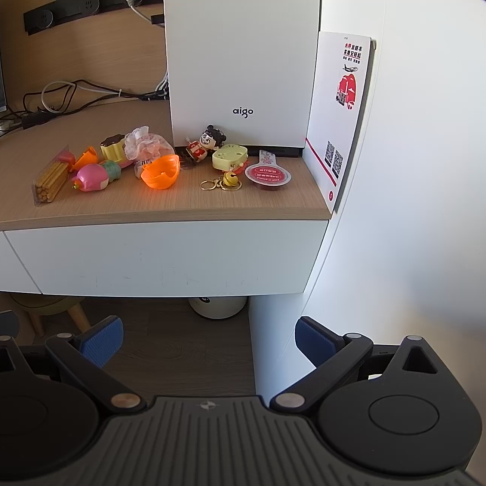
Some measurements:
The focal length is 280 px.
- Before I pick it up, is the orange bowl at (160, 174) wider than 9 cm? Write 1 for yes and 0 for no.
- 0
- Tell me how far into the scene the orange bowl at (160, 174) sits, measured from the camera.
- approximately 0.381 m
